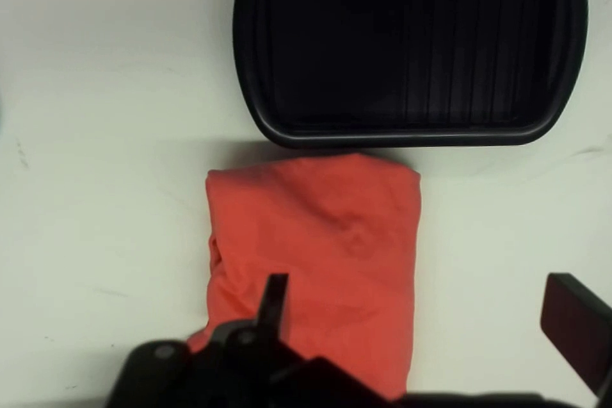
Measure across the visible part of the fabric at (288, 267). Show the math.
True size ≈ 16.5 cm
Opposite edges: (211, 259), (412, 280)
Size in the image = √((412 − 211)² + (280 − 259)²) = 202 px
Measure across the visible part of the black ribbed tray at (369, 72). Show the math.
True size ≈ 25.3 cm
Opposite edges: (238, 73), (577, 73)
Size in the image = 577 − 238 = 339 px
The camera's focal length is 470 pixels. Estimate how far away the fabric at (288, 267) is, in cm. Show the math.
Distance = focal length × true size ÷ size in the image = 470 × 16.5 ÷ 202 = 38.4 cm
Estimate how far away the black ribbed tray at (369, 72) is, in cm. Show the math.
Distance = focal length × true size ÷ size in the image = 470 × 25.3 ÷ 339 = 35.1 cm
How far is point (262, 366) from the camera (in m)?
0.103
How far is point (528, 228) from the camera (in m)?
0.415
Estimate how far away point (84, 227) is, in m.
0.403
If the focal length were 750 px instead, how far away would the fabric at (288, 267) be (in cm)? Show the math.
Distance = focal length × true size ÷ size in the image = 750 × 16.5 ÷ 202 = 61.3 cm
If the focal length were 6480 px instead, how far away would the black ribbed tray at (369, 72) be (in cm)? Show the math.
Distance = focal length × true size ÷ size in the image = 6480 × 25.3 ÷ 339 = 483.6 cm
